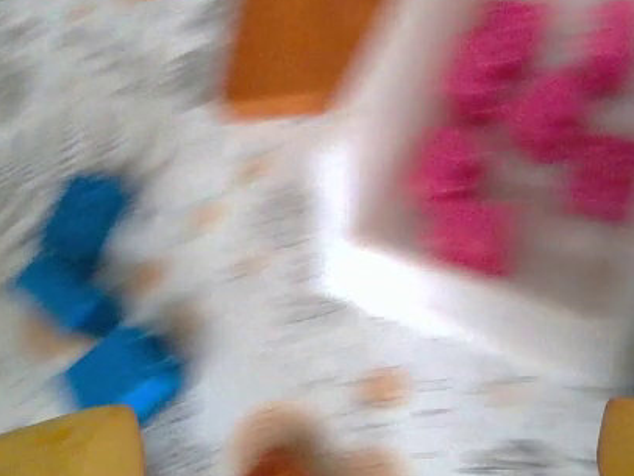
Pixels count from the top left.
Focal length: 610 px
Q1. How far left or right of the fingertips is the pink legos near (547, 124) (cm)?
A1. Right by 7.7 cm

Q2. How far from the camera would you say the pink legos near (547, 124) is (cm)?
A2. 25.6 cm

